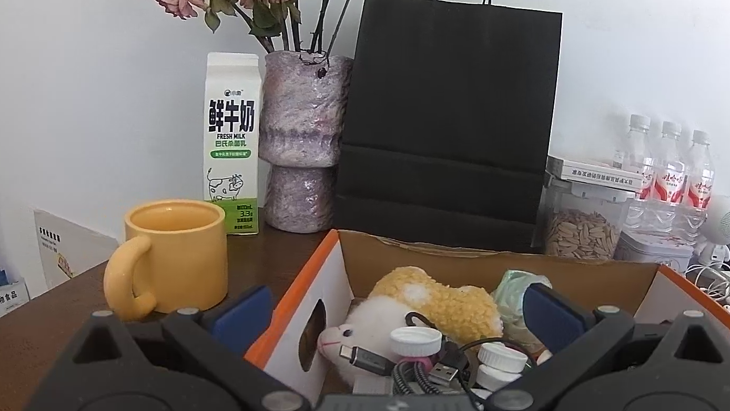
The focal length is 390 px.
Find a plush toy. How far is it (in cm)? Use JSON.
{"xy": [466, 314], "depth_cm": 26.5}
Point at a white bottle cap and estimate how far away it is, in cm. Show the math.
Position in the image: (414, 340)
Opposite edges: (390, 342), (441, 342)
Span in the image = 441 - 390 = 51 px
Real span ≈ 2.8 cm
Depth = focal length · real span / span in the image = 390 · 2.8 / 51 = 21.4 cm
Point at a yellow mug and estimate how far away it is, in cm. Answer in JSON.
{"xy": [171, 262], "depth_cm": 27.1}
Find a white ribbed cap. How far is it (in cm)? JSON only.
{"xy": [489, 378], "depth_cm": 19.4}
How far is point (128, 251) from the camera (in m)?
0.24
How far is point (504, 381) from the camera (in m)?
0.19
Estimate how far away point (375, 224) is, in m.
0.50
